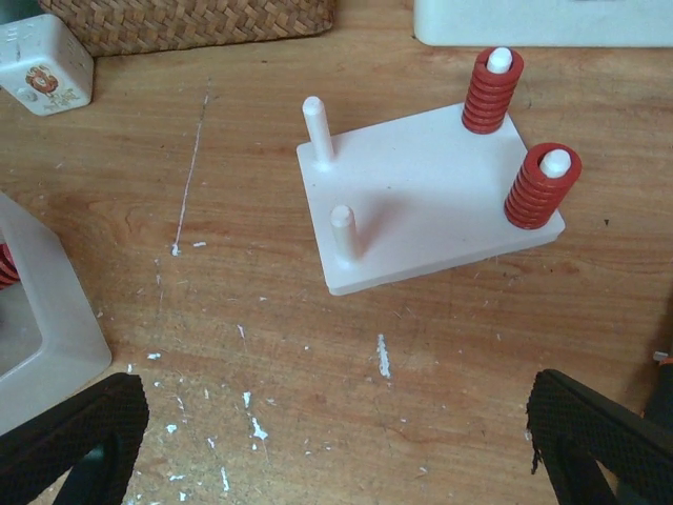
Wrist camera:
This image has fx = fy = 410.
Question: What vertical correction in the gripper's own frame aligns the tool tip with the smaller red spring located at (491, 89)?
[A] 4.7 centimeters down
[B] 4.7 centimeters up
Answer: B

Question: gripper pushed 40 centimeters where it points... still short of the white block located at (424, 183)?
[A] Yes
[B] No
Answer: B

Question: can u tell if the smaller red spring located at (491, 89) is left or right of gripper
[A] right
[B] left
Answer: A

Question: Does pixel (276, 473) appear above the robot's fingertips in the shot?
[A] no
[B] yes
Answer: A

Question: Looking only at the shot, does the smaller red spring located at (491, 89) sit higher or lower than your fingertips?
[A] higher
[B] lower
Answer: A

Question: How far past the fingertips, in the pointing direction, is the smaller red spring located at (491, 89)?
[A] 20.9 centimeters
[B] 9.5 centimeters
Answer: A

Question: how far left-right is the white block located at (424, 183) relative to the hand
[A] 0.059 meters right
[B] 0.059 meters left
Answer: A

